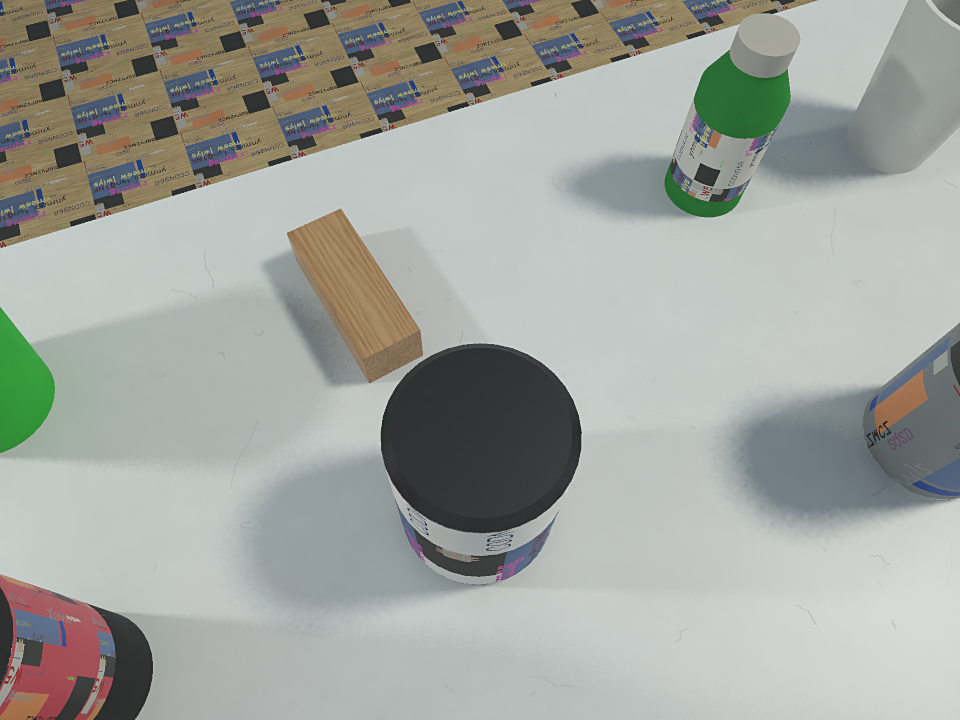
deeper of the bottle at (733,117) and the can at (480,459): The bottle
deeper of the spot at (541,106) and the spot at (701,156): The spot at (541,106)
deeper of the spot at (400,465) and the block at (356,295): The block at (356,295)
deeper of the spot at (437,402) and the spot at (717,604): The spot at (717,604)
